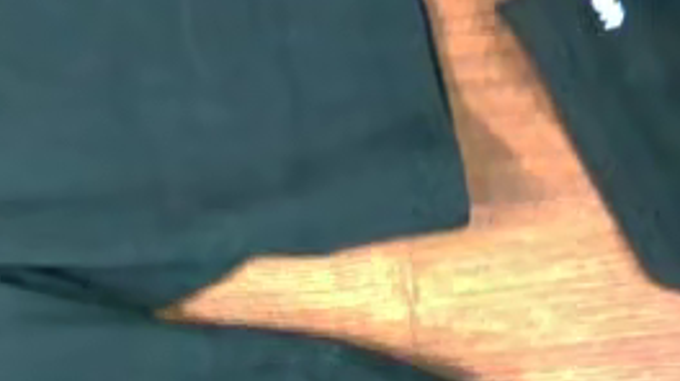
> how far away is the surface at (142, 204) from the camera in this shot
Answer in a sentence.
I'd estimate 30.6 centimetres.
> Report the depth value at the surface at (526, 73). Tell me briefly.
31.2 centimetres or so.
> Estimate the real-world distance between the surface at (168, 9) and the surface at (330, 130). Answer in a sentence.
My estimate is 8.0 centimetres.
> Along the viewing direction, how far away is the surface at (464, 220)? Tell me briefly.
Roughly 30.3 centimetres from the viewpoint.
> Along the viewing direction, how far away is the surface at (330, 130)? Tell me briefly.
Looks like 31.0 centimetres.
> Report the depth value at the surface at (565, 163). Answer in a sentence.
The depth is 30.6 centimetres.
